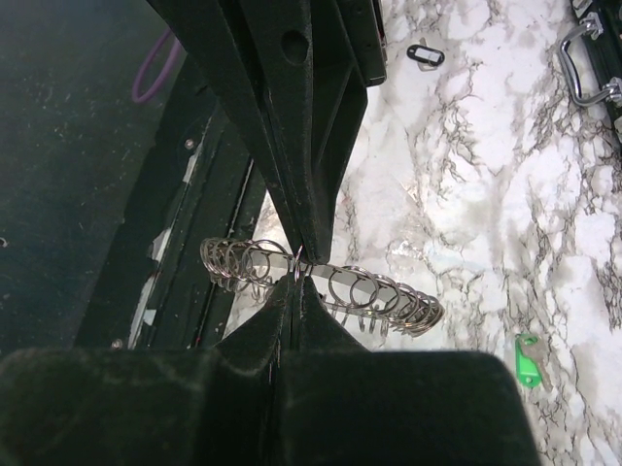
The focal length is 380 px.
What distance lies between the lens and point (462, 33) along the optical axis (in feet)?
1.620

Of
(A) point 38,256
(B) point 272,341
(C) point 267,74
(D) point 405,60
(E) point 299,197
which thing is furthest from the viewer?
(D) point 405,60

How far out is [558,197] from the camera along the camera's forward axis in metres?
0.417

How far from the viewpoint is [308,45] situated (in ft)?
0.366

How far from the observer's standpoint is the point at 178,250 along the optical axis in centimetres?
41.9

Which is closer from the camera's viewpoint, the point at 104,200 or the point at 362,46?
the point at 362,46

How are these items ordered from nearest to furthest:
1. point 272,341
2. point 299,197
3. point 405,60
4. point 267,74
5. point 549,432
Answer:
1. point 272,341
2. point 267,74
3. point 299,197
4. point 549,432
5. point 405,60

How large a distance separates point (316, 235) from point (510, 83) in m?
0.442

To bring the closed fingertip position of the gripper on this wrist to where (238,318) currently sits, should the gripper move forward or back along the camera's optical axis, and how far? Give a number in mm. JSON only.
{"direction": "forward", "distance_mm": 246}

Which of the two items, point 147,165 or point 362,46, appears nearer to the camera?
point 362,46

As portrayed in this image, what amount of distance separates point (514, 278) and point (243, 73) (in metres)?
0.370

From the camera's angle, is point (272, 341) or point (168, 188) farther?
point (168, 188)

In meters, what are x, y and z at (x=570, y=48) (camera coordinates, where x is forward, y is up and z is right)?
(0.475, 0.236, 0.323)

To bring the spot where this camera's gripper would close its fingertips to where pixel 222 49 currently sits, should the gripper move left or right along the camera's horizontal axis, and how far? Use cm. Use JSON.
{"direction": "left", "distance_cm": 2.2}

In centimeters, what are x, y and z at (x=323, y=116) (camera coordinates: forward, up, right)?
(14.5, 4.5, 0.4)

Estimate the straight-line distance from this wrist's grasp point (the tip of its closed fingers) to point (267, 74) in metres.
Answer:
0.077

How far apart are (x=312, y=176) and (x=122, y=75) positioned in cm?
47.5

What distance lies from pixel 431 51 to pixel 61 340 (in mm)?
545

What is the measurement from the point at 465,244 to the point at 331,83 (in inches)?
12.18

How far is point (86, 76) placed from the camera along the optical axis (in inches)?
19.76

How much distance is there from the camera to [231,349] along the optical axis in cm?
8.1

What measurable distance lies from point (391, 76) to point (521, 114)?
16.3 centimetres

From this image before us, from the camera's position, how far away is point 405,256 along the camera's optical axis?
40.6 cm

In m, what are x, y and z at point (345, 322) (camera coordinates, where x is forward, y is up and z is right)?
(0.388, -0.089, 0.032)

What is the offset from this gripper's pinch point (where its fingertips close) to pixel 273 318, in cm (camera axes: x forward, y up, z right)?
(-4.8, -0.2, -0.4)

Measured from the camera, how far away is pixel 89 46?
1.698 feet

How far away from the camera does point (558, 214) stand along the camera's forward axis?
0.412 meters
